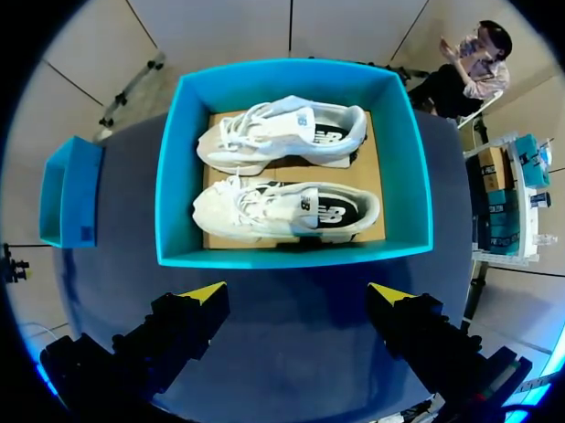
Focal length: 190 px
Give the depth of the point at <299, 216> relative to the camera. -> Approximately 24.2 cm.
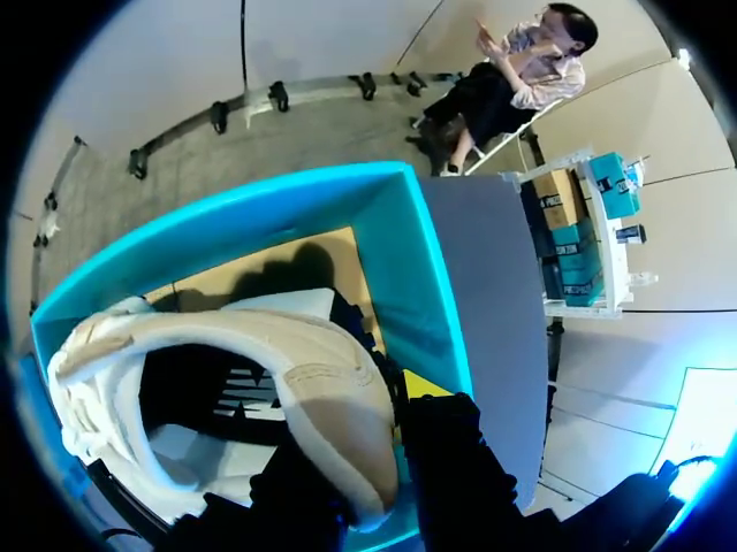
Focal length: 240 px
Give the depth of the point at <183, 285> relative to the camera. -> Approximately 18.8 cm.
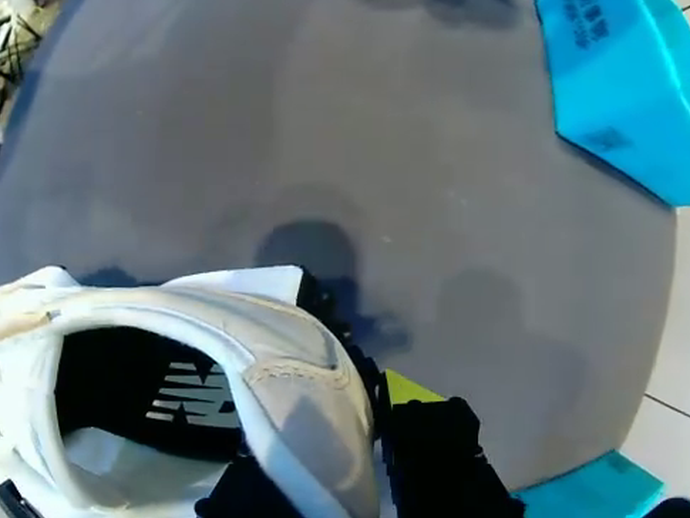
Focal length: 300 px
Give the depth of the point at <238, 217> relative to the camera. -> Approximately 19.3 cm.
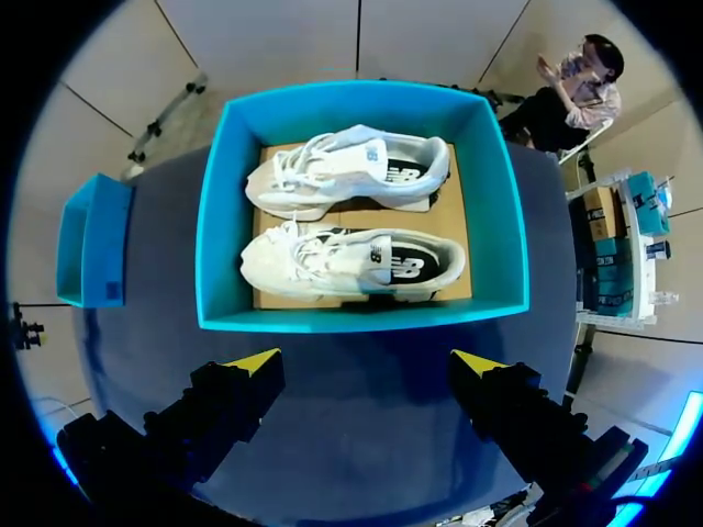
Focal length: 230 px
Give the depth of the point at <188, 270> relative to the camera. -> Approximately 33.5 cm.
